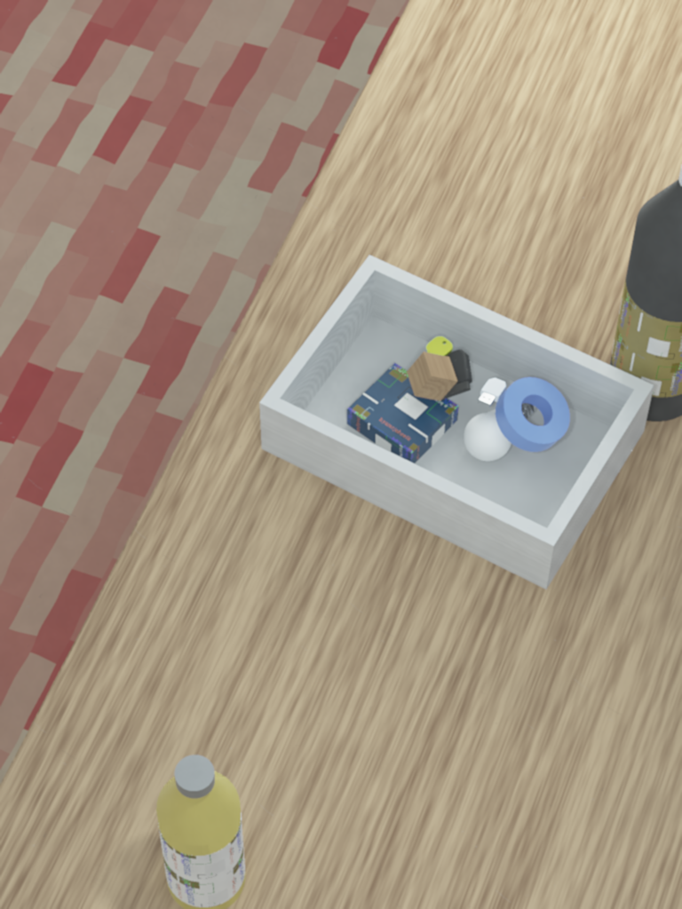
| nearer item, the bottle @ column 202, row 836 vs the USB stick @ column 492, row 391 | bottle |
| the cube @ column 432, row 375 depth (from camera) (feet) | 6.5 |
| the box @ column 400, row 415 depth value (feet) | 6.7 |
| point column 368, row 398 depth from viewpoint (feet) | 6.7 |
| deeper object, point column 472, row 726 vs point column 509, row 167 | point column 509, row 167 |
| point column 556, row 492 distance to camera (feet) | 6.6 |
